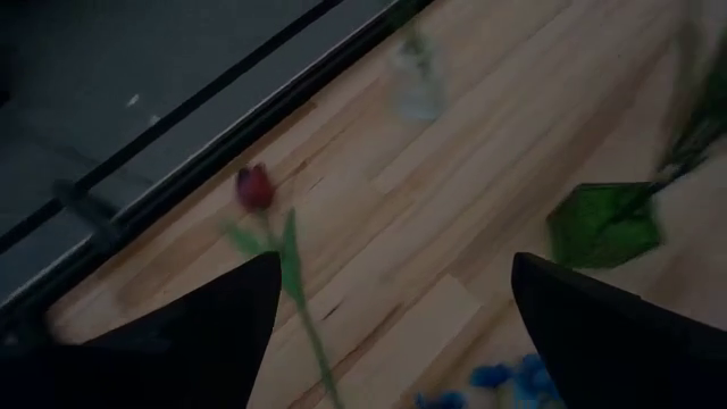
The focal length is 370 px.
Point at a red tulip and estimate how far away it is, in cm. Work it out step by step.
Pixel: (256, 191)
Endpoints: (244, 168), (263, 209)
Size in the image = sqrt((263 - 244)^2 + (209 - 168)^2) = 45 px
True size ≈ 4.5 cm
Distance = focal length * true size / size in the image = 370 * 4.5 / 45 = 37.0 cm
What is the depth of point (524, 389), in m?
0.254
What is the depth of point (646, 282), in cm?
31.9
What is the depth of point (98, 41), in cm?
179.7
